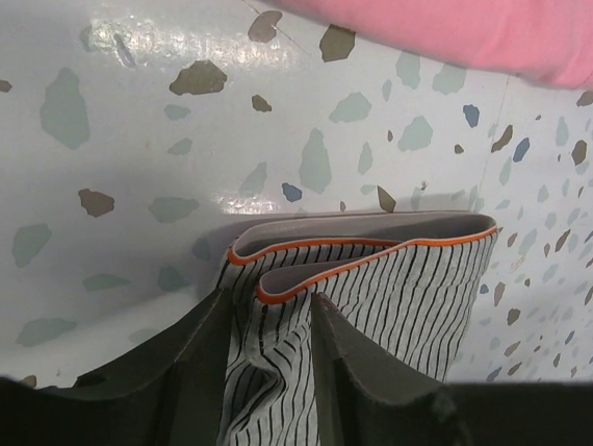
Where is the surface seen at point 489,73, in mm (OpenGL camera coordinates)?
(97, 75, -204)

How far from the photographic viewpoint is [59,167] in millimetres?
121

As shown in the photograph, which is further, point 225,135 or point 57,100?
point 225,135

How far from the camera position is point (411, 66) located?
177 mm

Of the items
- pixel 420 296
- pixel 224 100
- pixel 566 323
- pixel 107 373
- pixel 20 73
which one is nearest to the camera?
pixel 107 373

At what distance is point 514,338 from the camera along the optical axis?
32.7 centimetres

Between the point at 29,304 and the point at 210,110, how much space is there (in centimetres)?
8.7

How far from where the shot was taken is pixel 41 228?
12.4cm

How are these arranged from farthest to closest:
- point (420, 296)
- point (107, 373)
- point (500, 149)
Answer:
point (500, 149)
point (420, 296)
point (107, 373)

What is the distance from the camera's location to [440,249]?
184 millimetres

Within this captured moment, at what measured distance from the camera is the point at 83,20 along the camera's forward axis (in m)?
0.112

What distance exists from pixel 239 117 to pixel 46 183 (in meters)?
0.065

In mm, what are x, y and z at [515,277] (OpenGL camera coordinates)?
(158, -40, -292)

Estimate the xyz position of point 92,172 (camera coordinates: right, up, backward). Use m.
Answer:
(-0.064, 0.016, -0.126)

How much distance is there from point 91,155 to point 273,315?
0.265 ft

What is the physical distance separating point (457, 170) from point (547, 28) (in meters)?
0.076

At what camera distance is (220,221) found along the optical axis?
155 mm

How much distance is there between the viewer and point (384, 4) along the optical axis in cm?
14.8

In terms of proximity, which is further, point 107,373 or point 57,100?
point 57,100

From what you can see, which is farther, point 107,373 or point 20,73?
point 20,73

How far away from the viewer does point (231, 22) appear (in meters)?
0.132

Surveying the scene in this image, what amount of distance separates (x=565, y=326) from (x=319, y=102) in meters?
0.356

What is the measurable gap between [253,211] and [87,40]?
78 millimetres
